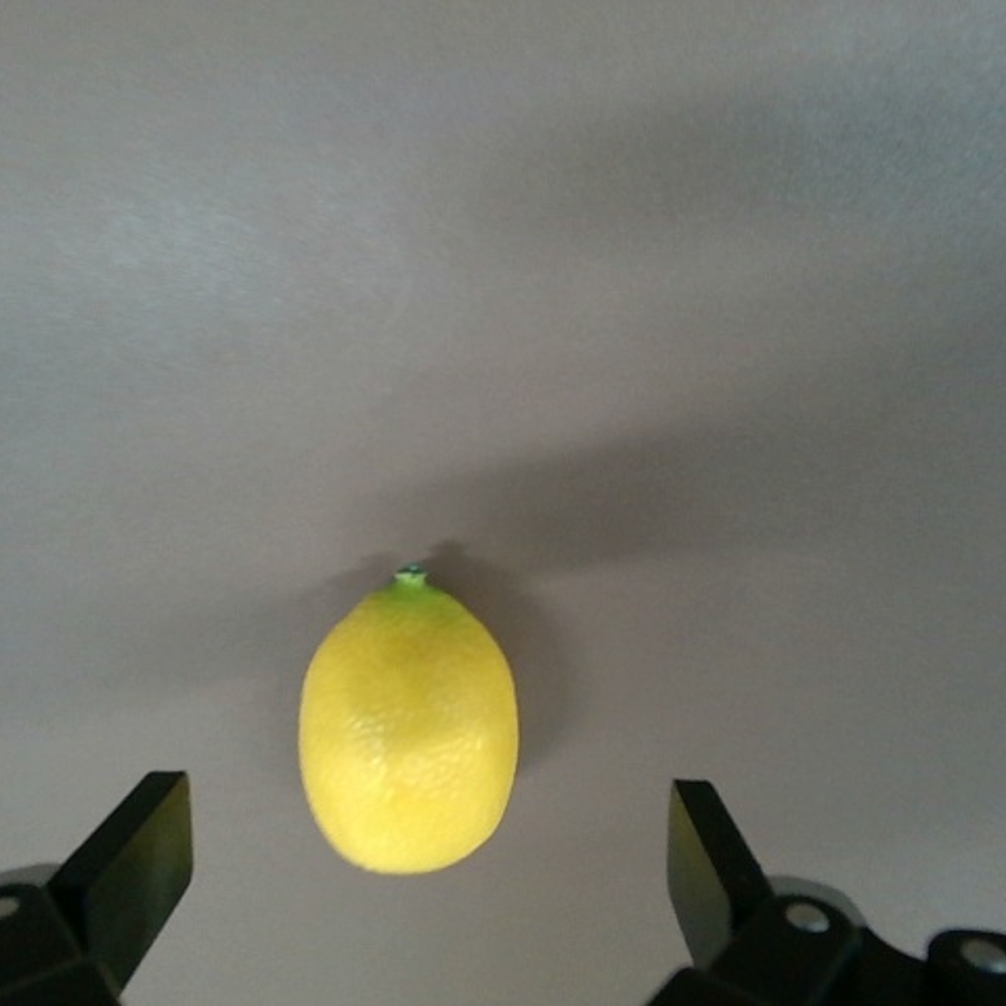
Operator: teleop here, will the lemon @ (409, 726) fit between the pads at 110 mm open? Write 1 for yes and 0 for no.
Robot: 1
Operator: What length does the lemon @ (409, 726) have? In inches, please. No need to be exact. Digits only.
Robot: 3
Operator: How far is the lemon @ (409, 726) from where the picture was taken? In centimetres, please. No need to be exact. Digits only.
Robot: 20
